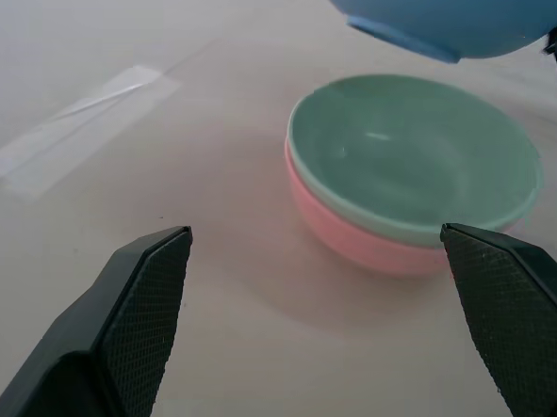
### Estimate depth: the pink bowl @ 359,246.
~7.1 inches

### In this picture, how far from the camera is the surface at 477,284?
~3.3 inches

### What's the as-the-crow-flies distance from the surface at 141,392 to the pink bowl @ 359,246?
~5.1 inches

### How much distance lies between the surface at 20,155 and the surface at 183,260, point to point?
~9.3 inches

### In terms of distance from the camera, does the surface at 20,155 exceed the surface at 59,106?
nope

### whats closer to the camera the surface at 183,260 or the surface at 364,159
the surface at 183,260

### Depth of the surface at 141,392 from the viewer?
~2.7 inches

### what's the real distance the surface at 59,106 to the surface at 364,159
~9.8 inches

